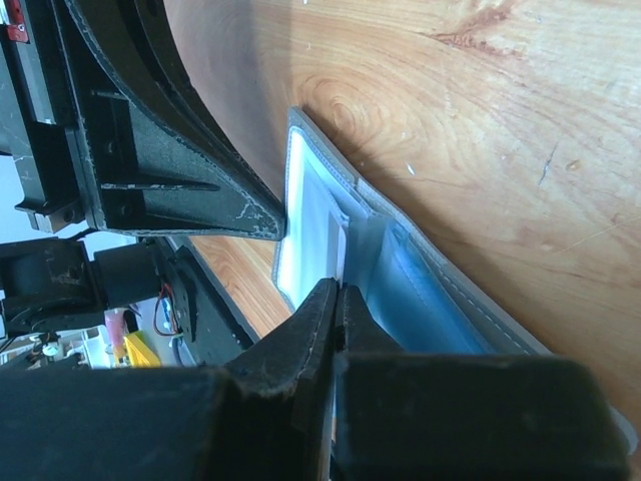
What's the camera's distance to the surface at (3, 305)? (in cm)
Around 37.9 cm
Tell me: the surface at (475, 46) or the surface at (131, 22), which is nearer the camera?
The surface at (475, 46)
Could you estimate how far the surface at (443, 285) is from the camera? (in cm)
Around 12.2 cm
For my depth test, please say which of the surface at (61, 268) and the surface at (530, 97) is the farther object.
The surface at (61, 268)
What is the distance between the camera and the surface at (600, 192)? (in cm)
Around 8.6 cm
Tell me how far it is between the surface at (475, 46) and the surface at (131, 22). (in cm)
Around 14.0 cm
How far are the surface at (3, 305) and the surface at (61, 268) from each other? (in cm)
Around 5.2 cm
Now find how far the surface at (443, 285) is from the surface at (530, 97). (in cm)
Around 5.5 cm
